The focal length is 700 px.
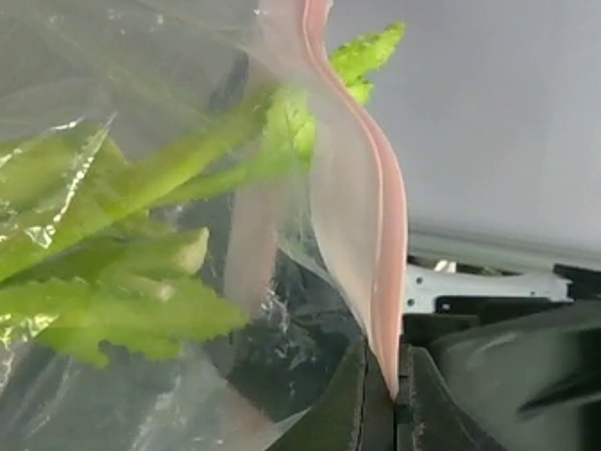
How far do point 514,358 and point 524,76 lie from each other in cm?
58.3

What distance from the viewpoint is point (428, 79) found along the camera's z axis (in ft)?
2.445

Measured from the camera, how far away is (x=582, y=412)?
191 mm

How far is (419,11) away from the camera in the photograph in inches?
27.37

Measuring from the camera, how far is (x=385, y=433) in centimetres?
9.0

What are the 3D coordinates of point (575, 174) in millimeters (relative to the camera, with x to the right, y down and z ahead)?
(307, -58, 757)

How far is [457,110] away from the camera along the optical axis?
75.6cm

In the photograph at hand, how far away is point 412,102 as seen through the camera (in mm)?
774

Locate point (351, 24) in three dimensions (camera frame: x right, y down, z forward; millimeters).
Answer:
(54, -206, 731)

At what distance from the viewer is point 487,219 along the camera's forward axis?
2.793 ft

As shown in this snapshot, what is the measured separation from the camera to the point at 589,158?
0.736 metres

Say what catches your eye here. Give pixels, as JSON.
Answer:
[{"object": "pink zipper", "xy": [383, 229]}]
